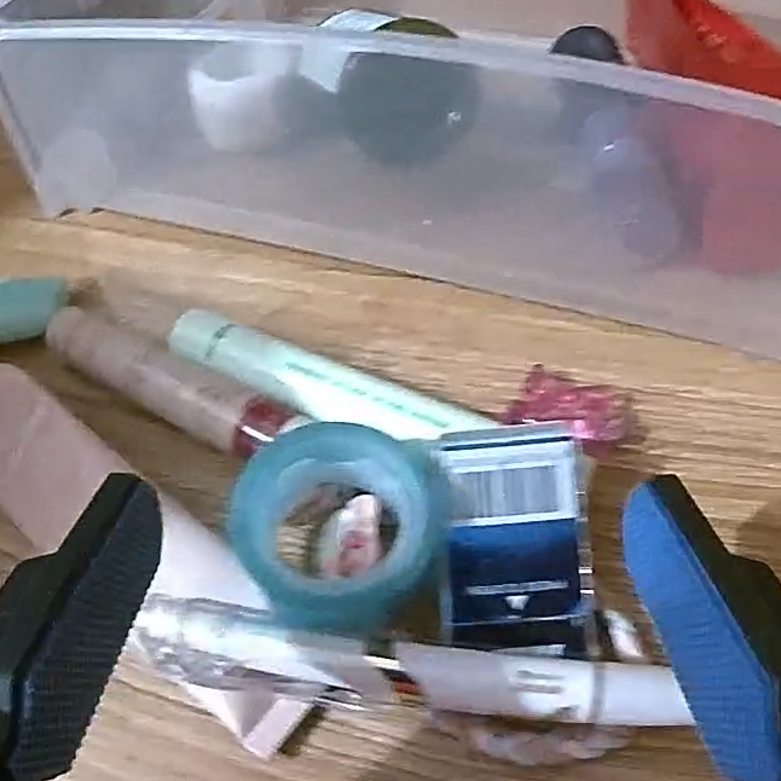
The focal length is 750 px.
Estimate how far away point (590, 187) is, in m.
0.16
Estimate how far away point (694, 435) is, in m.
0.16
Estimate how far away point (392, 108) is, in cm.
16.3
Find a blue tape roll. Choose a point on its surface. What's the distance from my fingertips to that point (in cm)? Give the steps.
Where the fingertips would meet: at (393, 503), depth ≈ 12.9 cm
Blue tape roll: at (311, 457), depth ≈ 14.1 cm
Ahead = object depth − fingertip depth = 14.1 − 12.9 = 1.2 cm
Right of the fingertips ≈ -1.6 cm
Down from the fingertips ≈ -0.6 cm
Straight-line distance = √(ahead² + right² + down²) = √(1.2² + (-1.6)² + (-0.6)²) = 2.1 cm
